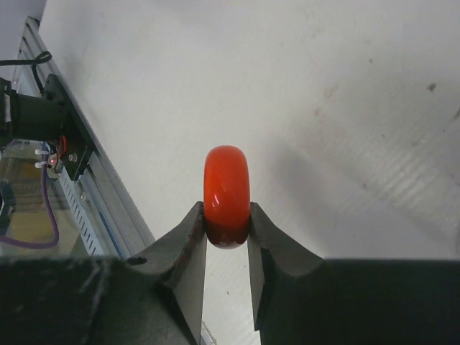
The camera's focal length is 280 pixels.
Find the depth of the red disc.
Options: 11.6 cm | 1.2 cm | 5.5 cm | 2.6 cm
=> 11.6 cm
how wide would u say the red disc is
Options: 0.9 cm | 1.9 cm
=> 1.9 cm
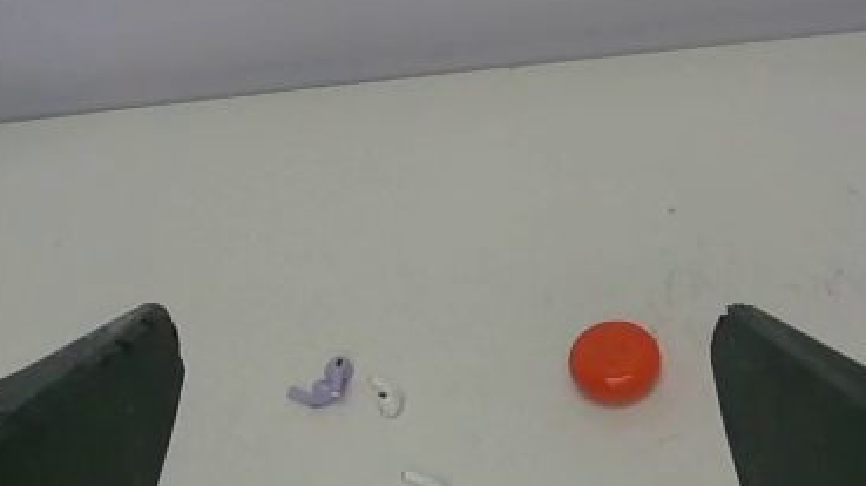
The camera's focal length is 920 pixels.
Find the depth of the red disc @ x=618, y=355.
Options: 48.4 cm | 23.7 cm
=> 48.4 cm
